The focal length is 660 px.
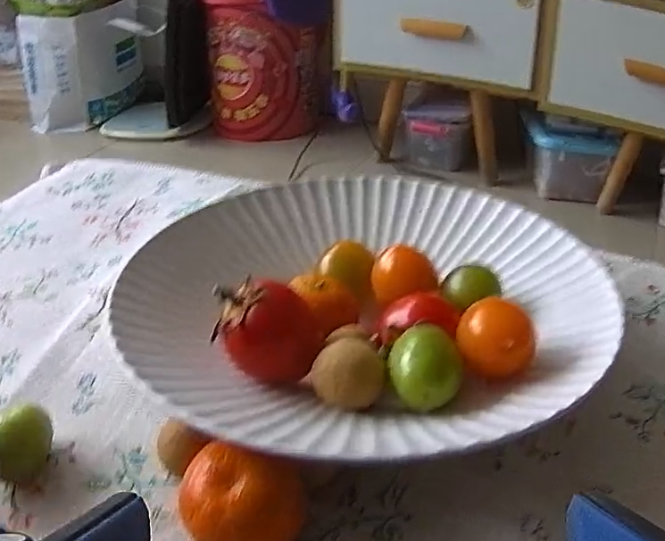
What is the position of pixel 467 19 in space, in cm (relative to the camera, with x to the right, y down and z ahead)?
(22.1, -42.6, 104.7)

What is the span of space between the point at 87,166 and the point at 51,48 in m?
1.135

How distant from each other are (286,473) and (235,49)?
1.246 metres

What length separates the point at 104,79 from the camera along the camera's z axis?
1.512 metres

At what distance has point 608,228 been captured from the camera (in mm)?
1078

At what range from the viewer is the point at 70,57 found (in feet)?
4.663

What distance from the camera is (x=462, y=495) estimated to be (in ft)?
0.725

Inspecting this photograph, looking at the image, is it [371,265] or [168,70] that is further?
[168,70]

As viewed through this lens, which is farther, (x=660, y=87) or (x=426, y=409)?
(x=660, y=87)

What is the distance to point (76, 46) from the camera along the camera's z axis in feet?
4.604

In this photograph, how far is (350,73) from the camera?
1.268m

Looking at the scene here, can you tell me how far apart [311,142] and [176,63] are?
1.092 feet

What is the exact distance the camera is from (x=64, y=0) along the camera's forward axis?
1353 mm

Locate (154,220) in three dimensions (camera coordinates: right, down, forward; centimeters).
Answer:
(-11.1, -3.2, 40.7)

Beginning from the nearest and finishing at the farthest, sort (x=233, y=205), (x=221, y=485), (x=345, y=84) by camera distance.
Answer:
(x=221, y=485)
(x=233, y=205)
(x=345, y=84)

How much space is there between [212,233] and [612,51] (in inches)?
34.79

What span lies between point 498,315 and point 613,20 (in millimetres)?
905

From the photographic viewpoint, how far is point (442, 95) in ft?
4.004

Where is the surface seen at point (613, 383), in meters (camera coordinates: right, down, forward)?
(0.125, 0.048, 0.274)

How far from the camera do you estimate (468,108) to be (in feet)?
3.907

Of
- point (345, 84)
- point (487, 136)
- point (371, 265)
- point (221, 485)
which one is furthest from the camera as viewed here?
point (345, 84)

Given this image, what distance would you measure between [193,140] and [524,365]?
1.289m

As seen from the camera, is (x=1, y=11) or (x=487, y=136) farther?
(x=1, y=11)
